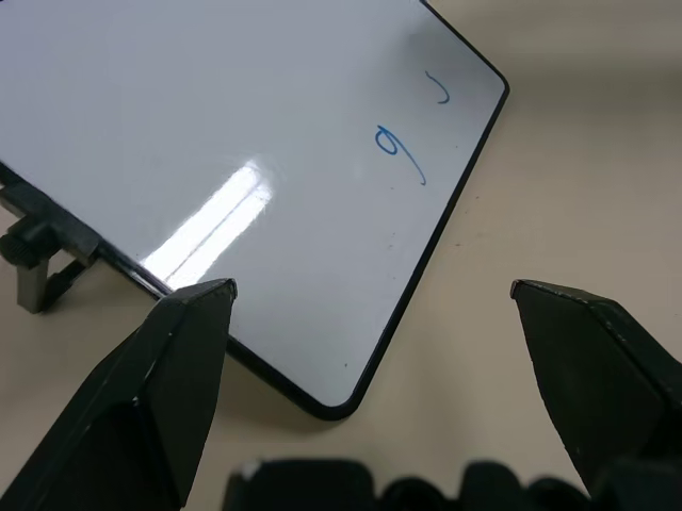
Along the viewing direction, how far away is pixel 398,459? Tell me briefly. About 0.137 metres.
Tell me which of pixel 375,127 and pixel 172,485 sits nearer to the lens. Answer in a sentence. It looks like pixel 172,485 is nearer.
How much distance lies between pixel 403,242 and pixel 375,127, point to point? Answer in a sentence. I get 0.062 metres.
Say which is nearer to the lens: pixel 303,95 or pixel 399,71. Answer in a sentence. Pretty sure it's pixel 303,95.
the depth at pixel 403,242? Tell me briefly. About 0.186 metres.
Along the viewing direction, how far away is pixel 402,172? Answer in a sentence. That's 0.203 metres.
